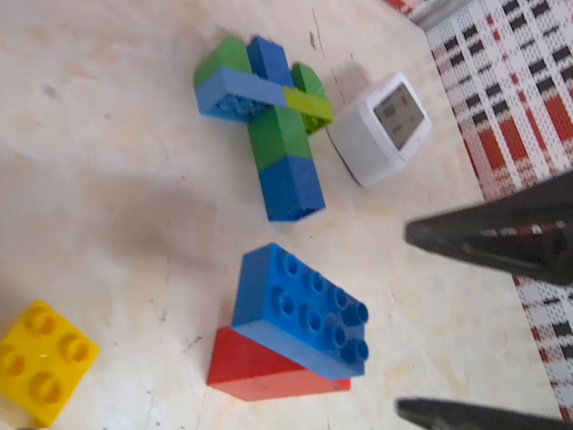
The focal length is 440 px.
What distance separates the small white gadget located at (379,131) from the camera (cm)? It's 40.9 cm away.
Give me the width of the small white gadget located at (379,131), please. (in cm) Best guess: 7.5 cm.
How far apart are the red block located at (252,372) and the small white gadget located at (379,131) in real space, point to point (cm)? I get 26.0 cm.
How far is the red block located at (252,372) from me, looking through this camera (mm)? Approximately 228 mm.
